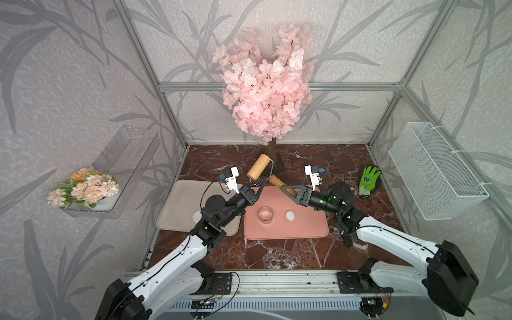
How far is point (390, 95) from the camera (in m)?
1.025
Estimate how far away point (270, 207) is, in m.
0.925
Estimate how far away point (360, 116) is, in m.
1.126
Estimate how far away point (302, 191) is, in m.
0.636
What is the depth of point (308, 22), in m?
0.781
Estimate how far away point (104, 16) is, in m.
0.680
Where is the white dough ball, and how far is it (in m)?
(290, 215), 0.899 m
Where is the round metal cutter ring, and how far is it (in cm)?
(265, 214), 92.7 cm
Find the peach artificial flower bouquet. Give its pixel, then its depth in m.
(88, 186), 0.505 m
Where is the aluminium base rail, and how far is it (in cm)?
(254, 295), 73.7 cm
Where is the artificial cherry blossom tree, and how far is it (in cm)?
(266, 95), 64.4 cm
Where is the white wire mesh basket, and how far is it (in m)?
(442, 188), 0.625 m
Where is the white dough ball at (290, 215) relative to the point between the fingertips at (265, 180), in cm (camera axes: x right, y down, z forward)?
11.0, 18.2, 20.9
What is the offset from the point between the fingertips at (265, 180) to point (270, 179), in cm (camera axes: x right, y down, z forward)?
1.7, -0.6, 0.1
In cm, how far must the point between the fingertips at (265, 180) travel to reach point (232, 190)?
11.8
